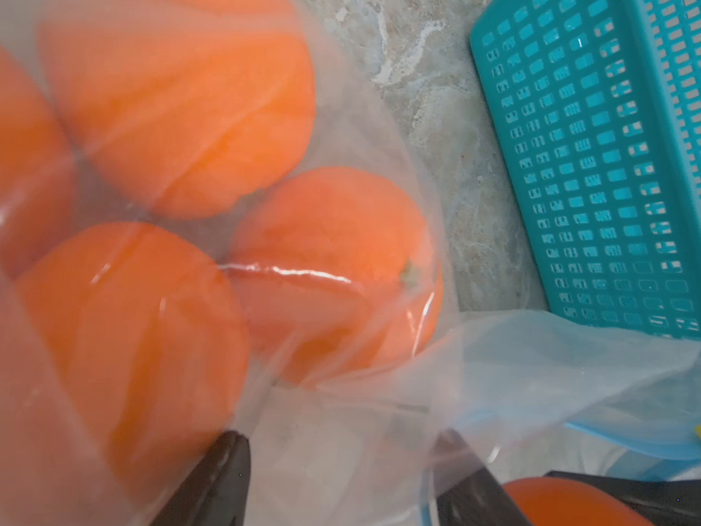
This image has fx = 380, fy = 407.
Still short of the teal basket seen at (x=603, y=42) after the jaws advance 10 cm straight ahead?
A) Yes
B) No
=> A
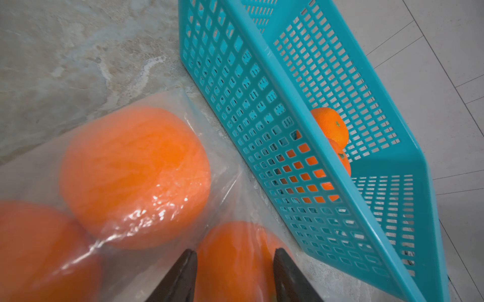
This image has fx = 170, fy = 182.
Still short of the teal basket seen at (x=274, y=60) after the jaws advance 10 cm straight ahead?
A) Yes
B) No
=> B
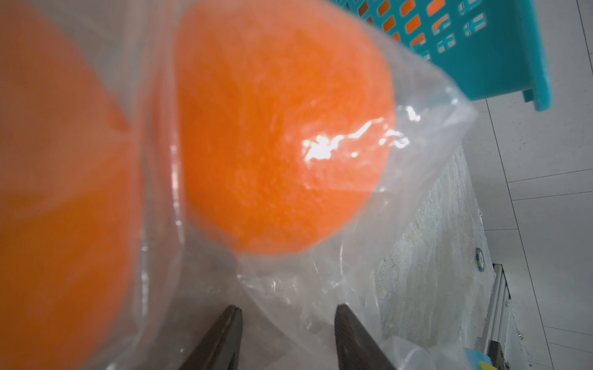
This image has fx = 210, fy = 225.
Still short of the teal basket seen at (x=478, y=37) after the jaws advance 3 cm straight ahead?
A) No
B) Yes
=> B
